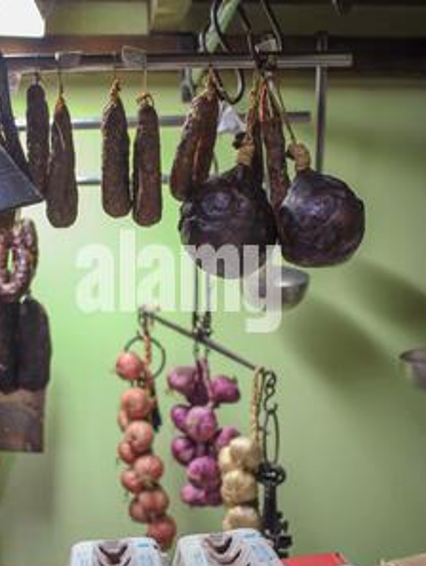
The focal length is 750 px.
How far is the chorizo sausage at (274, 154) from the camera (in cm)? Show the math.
Endpoints: (266, 82), (281, 202)
Physical size ≈ 19.3 cm
Size in pixels = √((281 − 266)² + (202 − 82)²) = 121 px
Distance from the camera = focal length × physical size ÷ size in pixels = 750 × 19.3 ÷ 121 = 119.6 cm
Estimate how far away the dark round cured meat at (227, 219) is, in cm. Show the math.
Endpoints: (247, 146), (220, 277)
Physical size ≈ 20.2 cm
Size in pixels = √((247 − 220)² + (277 − 146)²) = 134 px
Distance from the camera = focal length × physical size ÷ size in pixels = 750 × 20.2 ÷ 134 = 113.1 cm
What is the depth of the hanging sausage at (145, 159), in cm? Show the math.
Endpoints: (147, 93), (147, 227)
Physical size ≈ 22.4 cm
Size in pixels = 227 − 93 = 134 px
Distance from the camera = focal length × physical size ÷ size in pixels = 750 × 22.4 ÷ 134 = 125.4 cm
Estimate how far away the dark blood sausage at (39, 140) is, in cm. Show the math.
Endpoints: (38, 73), (38, 187)
Physical size ≈ 18.9 cm
Size in pixels = 187 − 73 = 114 px
Distance from the camera = focal length × physical size ÷ size in pixels = 750 × 18.9 ÷ 114 = 124.3 cm
